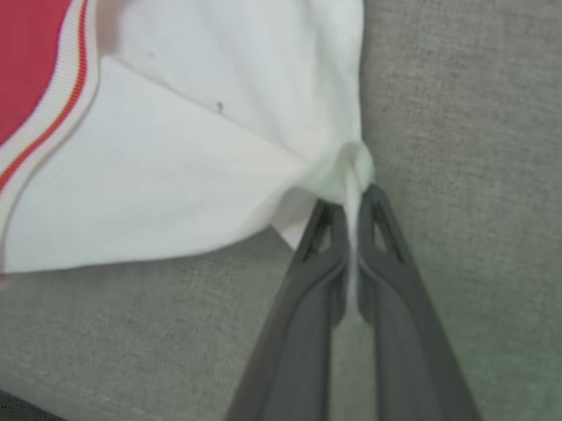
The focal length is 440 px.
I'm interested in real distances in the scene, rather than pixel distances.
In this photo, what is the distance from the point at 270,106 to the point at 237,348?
8.0cm

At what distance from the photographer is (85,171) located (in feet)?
0.507

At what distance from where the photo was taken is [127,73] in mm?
152

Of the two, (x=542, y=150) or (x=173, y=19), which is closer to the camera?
(x=542, y=150)

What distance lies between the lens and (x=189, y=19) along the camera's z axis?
0.487ft

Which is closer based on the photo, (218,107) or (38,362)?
(218,107)

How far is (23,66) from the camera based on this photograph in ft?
0.549

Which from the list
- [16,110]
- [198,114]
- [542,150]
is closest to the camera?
[542,150]

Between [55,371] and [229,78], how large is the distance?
0.395ft

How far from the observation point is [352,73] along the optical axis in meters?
0.133

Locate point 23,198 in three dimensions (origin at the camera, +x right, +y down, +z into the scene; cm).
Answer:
(-8.8, -0.5, 16.1)

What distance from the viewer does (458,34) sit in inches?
5.08

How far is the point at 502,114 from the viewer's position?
125mm

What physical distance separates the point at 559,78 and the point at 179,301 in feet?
0.475

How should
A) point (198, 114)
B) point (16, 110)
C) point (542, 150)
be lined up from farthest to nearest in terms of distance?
point (16, 110) → point (198, 114) → point (542, 150)

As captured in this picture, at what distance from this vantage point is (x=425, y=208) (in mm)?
131

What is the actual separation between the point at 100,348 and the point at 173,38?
111mm

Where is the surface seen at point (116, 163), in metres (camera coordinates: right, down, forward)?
(-0.054, -0.016, 0.151)

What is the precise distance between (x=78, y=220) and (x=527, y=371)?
149 millimetres

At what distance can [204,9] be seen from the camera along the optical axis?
146 millimetres

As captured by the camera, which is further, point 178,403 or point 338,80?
point 178,403

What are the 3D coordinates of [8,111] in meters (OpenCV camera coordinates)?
(-0.098, -0.036, 0.167)

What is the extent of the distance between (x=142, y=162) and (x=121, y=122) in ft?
0.054
